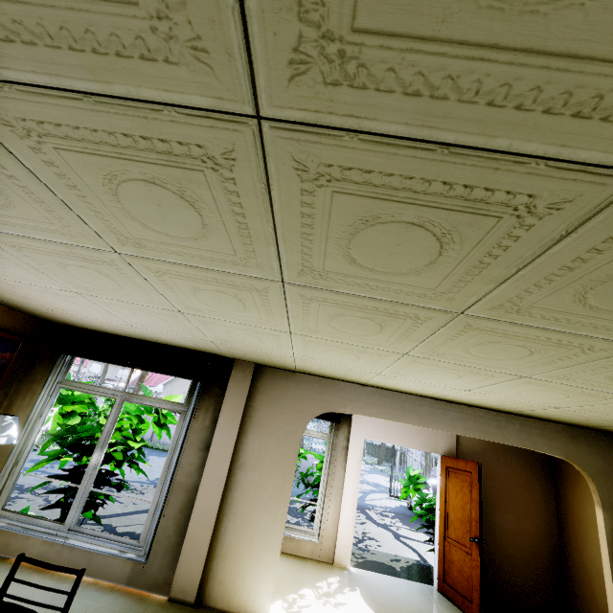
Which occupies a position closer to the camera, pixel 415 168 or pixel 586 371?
pixel 415 168

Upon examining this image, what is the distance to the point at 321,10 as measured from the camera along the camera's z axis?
59cm

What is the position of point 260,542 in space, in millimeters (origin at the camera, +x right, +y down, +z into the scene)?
(-562, 2859, 3711)

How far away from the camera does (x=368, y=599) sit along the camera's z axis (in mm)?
4414

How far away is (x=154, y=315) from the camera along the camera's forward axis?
3.03m

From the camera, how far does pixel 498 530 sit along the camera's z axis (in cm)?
553

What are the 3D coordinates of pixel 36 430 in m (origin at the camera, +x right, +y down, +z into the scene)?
(-3.69, 1.70, 4.19)

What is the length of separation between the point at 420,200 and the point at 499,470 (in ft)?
22.6

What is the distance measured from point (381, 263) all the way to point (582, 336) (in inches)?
49.1

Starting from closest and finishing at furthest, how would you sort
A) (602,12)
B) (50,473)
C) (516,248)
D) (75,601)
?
(602,12), (516,248), (75,601), (50,473)

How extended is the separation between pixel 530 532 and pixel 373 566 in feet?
9.51

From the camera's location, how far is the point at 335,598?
4.26m

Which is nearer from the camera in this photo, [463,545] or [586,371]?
[586,371]

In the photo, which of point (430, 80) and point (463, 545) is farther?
point (463, 545)

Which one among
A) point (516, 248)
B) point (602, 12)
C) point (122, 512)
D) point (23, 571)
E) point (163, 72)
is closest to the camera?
point (602, 12)

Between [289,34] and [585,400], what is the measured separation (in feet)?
12.4

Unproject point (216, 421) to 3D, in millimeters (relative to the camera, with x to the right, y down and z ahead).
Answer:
(-1232, 1587, 4215)

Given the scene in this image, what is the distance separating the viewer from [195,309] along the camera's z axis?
2.58m

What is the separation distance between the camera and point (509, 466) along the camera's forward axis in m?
5.91

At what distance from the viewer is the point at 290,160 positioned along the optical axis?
936 mm

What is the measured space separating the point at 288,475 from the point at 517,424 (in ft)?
10.5

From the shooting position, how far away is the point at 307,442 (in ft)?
208

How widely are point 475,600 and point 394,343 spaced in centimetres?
483
